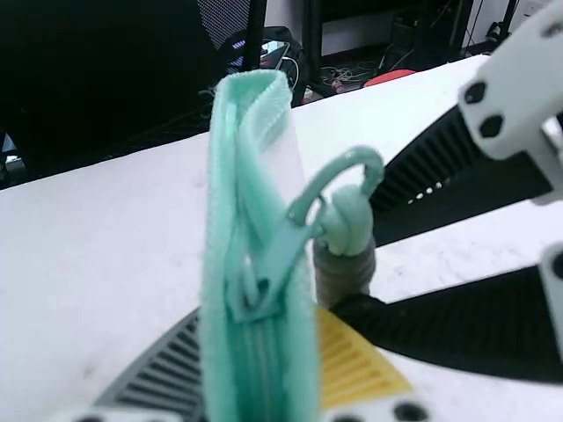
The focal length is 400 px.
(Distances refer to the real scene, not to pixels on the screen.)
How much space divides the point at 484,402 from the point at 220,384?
0.253 m

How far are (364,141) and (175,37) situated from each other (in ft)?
1.225

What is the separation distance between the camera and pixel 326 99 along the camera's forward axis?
2.016 ft

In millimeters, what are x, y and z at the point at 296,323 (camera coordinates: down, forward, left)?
(24, 86, -3)

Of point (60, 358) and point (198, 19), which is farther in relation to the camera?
point (198, 19)

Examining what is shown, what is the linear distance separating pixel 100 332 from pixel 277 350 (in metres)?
0.279

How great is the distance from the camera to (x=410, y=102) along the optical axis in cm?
60.0

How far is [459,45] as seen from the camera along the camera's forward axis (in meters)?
2.120

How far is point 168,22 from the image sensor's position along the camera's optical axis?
2.086ft

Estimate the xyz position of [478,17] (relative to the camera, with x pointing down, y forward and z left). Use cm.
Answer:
(-106.5, 217.4, -107.6)

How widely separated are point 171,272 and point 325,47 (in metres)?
2.235

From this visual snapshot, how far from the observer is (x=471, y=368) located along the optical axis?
0.097 metres

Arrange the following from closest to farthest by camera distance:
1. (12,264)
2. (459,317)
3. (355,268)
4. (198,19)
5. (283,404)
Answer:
(283,404) → (459,317) → (355,268) → (12,264) → (198,19)

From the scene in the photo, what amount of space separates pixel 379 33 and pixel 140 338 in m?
2.467

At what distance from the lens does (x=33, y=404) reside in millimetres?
274

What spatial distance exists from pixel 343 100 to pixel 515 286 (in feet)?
1.795

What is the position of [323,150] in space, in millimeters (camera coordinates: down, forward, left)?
(-78, 508, -54)

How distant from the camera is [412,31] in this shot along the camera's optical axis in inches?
84.12

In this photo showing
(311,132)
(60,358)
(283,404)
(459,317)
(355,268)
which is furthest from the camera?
(311,132)

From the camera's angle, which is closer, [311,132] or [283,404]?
[283,404]

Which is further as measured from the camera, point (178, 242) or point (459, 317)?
point (178, 242)

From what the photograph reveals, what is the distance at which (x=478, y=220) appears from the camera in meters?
0.399

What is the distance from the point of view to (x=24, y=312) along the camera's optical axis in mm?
334
